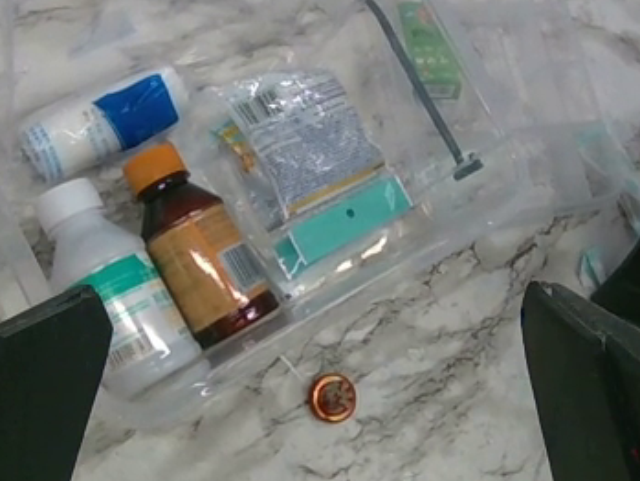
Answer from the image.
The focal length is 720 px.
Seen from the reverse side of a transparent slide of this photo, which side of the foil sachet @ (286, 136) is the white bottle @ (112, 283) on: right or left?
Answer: right
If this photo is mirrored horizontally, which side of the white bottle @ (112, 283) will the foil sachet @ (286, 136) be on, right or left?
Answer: left
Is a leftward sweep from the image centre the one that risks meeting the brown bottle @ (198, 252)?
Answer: yes
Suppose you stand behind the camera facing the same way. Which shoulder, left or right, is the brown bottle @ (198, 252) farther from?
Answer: right
